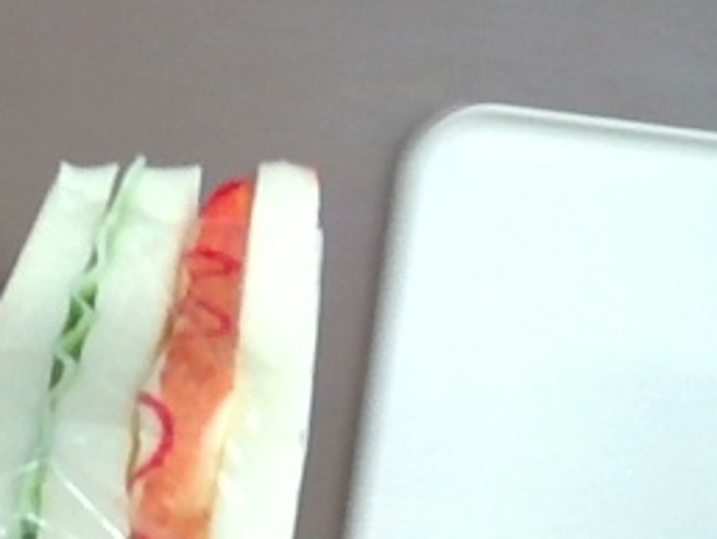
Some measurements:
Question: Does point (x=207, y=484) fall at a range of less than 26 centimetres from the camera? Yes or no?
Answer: yes

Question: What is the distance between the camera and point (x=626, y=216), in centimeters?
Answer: 49.2 centimetres

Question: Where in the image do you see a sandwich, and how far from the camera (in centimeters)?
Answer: (x=124, y=534), 12.1 centimetres

